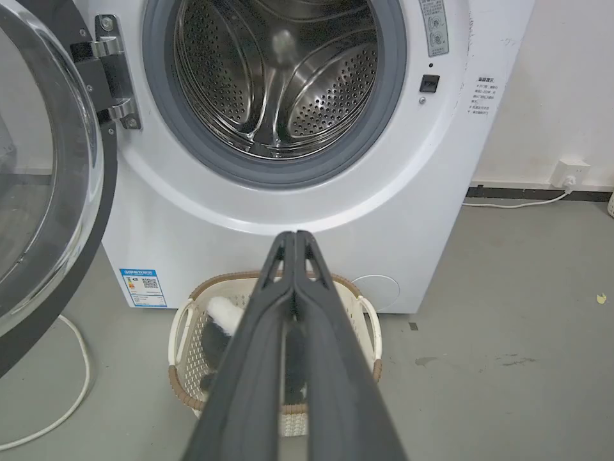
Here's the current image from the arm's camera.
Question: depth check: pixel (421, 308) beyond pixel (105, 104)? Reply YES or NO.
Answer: YES

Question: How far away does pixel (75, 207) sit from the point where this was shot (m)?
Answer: 0.295 meters

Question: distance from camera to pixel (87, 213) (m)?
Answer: 0.292 meters

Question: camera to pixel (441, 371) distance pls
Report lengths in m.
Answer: 0.600 meters

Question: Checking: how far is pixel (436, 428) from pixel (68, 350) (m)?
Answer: 0.694 meters

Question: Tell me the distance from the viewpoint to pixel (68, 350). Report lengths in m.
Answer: 0.594 meters

